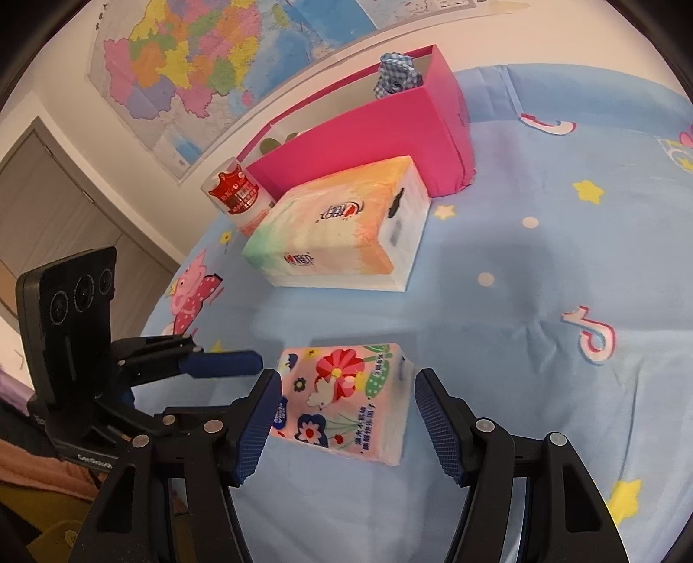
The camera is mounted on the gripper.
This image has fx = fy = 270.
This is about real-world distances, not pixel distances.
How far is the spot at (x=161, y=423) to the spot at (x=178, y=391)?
Approximately 19.5 centimetres.
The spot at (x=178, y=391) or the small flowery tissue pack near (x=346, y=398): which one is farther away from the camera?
That's the spot at (x=178, y=391).
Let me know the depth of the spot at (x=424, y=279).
That's 16.1 centimetres.
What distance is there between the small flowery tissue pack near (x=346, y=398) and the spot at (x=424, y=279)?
Looks like 8.8 centimetres.
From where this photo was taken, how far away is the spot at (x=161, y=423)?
Its depth is about 9.4 centimetres.
